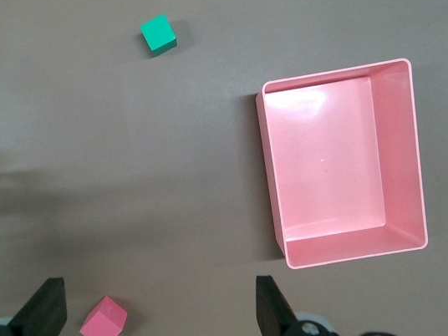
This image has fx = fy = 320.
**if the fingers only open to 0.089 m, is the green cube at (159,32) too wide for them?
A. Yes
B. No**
B.

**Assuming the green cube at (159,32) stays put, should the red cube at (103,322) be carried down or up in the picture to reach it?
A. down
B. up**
B.

